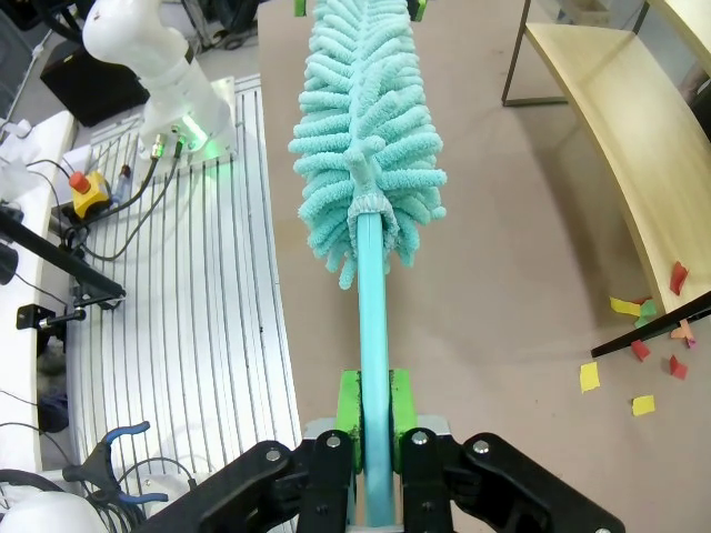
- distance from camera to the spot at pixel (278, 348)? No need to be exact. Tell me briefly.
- It's 24 inches away.
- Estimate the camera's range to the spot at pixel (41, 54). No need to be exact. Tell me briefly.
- I'd estimate 94 inches.
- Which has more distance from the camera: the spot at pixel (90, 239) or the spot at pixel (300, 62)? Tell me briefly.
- The spot at pixel (90, 239) is further.
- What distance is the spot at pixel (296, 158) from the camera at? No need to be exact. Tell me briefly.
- 22 inches from the camera.
